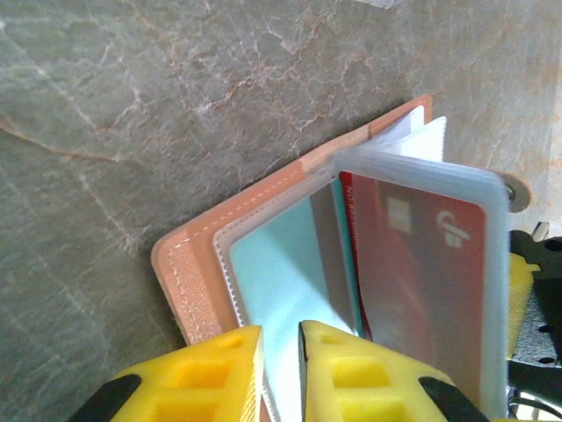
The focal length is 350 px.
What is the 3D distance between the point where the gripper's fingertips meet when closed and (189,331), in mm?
25

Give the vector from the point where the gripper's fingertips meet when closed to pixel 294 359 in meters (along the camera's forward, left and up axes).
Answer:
(0.039, -0.006, -0.022)

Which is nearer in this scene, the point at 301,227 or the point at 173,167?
the point at 173,167

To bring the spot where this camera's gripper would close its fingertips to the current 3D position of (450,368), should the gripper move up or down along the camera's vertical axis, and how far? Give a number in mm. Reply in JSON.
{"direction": "down", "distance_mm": 20}

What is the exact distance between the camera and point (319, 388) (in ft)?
0.197

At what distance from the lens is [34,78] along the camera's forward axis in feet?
0.217

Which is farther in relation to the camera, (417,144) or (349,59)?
(417,144)

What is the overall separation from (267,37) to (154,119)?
0.152 ft

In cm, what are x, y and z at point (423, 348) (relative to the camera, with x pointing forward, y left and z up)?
(13.0, -5.6, -5.2)

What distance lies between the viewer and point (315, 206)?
129 millimetres

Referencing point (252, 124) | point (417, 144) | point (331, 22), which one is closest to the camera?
point (252, 124)

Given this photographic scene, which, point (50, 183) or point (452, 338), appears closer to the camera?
point (50, 183)

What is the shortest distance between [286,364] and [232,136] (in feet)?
0.281

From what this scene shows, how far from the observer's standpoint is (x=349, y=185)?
5.18 inches

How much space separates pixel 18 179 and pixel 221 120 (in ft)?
0.166

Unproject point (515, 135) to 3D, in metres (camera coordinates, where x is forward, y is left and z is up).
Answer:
(0.347, -0.242, 0.077)

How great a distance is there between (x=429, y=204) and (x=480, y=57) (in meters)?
0.206

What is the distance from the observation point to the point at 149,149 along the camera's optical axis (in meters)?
0.084

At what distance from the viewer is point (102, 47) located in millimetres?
74

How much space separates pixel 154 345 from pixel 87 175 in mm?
47

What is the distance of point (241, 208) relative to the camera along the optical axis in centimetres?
10.3

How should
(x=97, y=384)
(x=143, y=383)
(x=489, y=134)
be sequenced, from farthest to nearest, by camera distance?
1. (x=489, y=134)
2. (x=97, y=384)
3. (x=143, y=383)

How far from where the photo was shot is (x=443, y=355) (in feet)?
0.396

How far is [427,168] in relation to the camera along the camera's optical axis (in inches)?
3.99

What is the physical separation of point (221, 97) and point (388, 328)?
114 millimetres

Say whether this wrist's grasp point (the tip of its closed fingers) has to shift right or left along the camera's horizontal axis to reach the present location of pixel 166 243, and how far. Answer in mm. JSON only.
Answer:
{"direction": "left", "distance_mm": 29}

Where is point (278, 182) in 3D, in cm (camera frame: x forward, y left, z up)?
(11.3, -0.1, 1.0)
